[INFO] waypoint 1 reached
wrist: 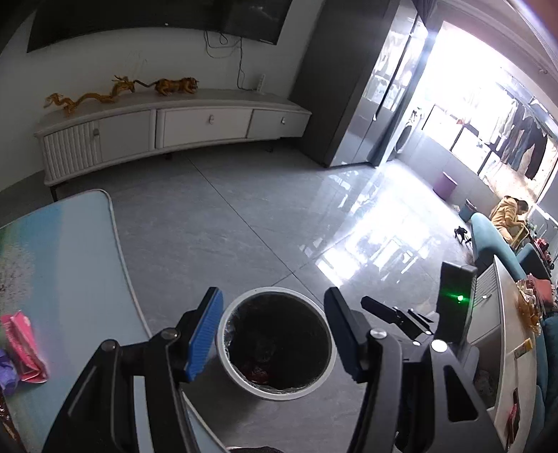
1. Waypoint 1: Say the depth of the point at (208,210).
0.98 m
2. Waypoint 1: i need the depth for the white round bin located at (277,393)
0.31 m
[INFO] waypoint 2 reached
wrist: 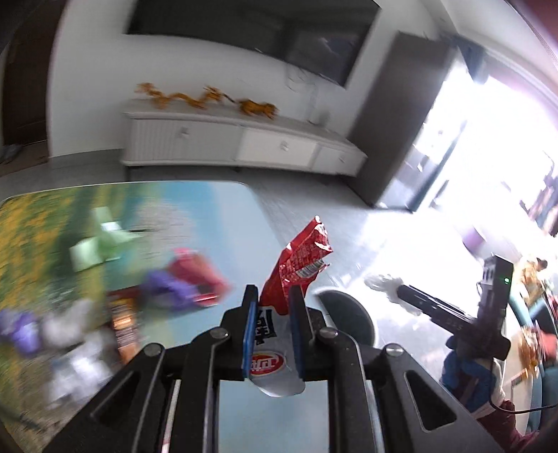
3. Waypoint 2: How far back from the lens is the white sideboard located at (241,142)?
1.19 m
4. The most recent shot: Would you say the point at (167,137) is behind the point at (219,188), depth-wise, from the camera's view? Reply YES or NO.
YES
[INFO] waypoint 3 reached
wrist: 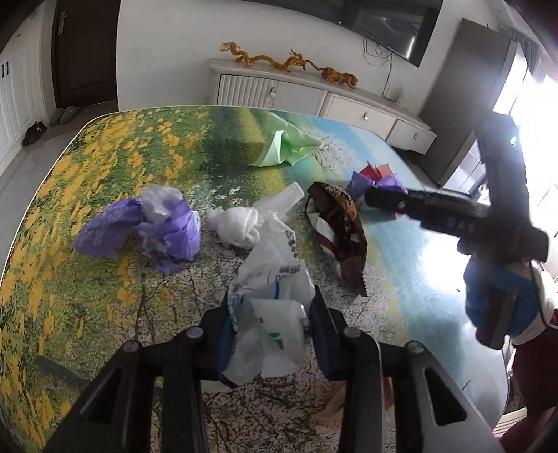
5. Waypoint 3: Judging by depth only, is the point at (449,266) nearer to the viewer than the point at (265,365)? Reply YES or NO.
NO
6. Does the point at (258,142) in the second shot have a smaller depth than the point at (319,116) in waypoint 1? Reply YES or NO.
YES
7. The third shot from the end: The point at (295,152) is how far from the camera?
1.80 m
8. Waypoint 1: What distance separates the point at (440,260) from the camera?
1.38 m
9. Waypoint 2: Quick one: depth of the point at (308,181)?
1.75 m
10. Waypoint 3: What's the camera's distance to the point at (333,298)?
0.16 m
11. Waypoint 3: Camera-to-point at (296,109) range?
1.10 m
